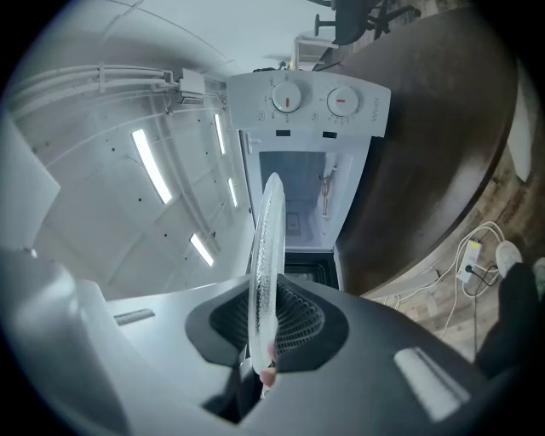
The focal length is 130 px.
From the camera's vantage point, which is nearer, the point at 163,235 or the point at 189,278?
the point at 163,235

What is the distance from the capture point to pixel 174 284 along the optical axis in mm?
2809

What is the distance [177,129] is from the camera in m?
2.469

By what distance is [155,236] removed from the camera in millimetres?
2387

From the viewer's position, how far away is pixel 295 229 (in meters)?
0.484

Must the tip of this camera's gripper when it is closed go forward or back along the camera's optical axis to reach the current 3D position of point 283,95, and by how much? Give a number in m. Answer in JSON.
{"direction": "forward", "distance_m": 0.033}

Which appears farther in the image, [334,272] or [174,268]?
[174,268]

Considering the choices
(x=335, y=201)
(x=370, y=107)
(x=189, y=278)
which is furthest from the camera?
(x=189, y=278)

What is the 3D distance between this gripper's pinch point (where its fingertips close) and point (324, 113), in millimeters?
217

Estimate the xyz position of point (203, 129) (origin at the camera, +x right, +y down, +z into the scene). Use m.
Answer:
(-2.249, -2.694, 3.470)

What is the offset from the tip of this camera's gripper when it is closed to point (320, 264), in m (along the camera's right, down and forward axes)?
(0.161, 0.113, 0.280)

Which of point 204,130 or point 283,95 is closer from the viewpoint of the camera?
point 283,95

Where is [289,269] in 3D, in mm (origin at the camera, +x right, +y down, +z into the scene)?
(54, 176, 381)

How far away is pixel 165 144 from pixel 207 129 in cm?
193.3

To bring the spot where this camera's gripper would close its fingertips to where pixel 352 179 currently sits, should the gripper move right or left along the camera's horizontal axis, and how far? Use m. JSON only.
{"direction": "right", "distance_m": 0.179}

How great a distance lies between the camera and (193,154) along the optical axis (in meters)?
3.302

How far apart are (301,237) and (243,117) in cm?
38.5

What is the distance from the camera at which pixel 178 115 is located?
7.744ft

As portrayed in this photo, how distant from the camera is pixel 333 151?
0.212 meters

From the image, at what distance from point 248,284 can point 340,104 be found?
0.798 ft

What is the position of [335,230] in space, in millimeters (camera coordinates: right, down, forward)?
(184, 50, 352)

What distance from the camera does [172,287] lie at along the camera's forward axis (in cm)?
272.4

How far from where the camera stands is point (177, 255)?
308.6 cm

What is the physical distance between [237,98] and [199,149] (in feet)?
14.586

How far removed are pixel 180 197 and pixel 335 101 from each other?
400.8 centimetres

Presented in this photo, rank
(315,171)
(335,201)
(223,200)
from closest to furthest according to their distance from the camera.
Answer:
(335,201) → (315,171) → (223,200)

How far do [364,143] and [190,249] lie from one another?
4.601 m
